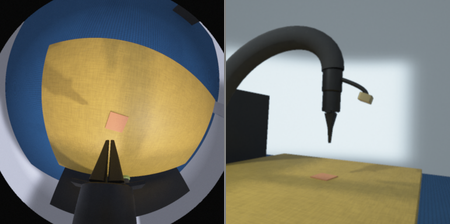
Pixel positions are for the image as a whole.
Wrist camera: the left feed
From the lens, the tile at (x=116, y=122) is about 246 millimetres away.
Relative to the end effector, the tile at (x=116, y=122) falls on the right.
